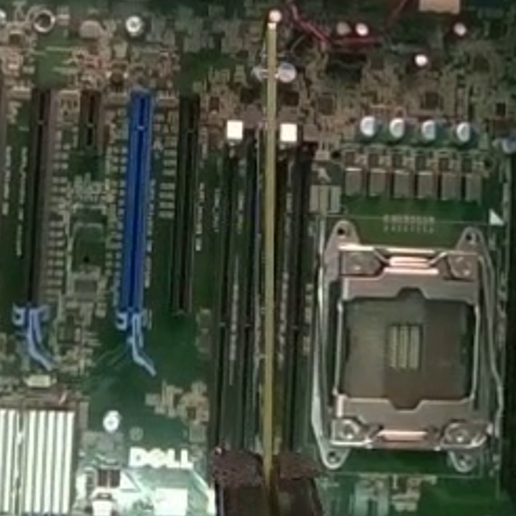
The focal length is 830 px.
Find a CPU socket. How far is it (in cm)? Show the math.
Location: (407, 371)
Endpoints: (404, 450), (411, 250)
Apparent size = sqrt((411 - 404)**2 + (450 - 250)**2) = 200 px
Actual size ~ 8.3 cm
Depth = focal length * actual size / apparent size = 830 * 8.3 / 200 = 34.4 cm
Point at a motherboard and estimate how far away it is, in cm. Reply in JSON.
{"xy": [239, 169], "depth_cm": 35.3}
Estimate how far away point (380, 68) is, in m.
0.360
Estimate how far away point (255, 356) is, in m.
0.348
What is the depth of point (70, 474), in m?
0.340
